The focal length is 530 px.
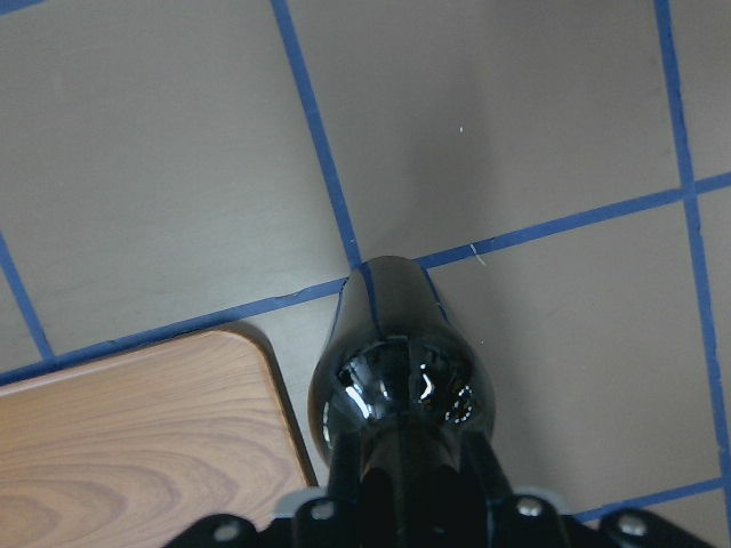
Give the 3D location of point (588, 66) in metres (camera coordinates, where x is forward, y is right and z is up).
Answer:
(0.354, 0.146, 0.138)

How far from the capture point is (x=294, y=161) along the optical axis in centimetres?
36.6

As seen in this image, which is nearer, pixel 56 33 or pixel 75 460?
pixel 56 33

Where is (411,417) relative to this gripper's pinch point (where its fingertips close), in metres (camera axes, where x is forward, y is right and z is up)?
(0.020, 0.002, 0.009)

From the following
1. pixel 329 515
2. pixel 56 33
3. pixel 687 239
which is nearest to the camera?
pixel 329 515

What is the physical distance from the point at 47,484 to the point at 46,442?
3.7 cm

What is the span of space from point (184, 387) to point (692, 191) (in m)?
0.40

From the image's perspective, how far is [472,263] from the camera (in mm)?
382

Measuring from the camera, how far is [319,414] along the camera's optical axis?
7.83 inches

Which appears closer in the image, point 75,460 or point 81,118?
point 81,118

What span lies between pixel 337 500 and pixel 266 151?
28.7cm

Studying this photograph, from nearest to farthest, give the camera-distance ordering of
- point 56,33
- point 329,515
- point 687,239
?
point 329,515 → point 56,33 → point 687,239

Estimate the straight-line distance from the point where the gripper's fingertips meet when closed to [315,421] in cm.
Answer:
5.3

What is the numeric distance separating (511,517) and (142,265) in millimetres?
336

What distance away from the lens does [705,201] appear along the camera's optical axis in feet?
1.23

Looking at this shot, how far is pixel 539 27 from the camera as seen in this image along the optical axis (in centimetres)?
34.8

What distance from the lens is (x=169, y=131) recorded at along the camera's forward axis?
360 mm

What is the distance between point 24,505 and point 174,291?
0.723 ft

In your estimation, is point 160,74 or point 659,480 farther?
point 659,480

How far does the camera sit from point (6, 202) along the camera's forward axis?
0.37 metres

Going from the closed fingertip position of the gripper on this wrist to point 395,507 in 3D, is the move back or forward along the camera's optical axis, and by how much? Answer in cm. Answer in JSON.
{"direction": "back", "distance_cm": 3.3}

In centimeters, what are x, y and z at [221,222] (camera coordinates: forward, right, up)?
(37.4, -10.6, 3.6)

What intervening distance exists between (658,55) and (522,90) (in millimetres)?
93

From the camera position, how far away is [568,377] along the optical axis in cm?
40.2

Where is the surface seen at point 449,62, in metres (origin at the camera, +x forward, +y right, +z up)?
(0.352, 0.053, 0.141)

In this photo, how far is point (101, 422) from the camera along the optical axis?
404mm

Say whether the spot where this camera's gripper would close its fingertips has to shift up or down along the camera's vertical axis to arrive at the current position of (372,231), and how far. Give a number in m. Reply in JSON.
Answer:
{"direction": "up", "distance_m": 0.088}
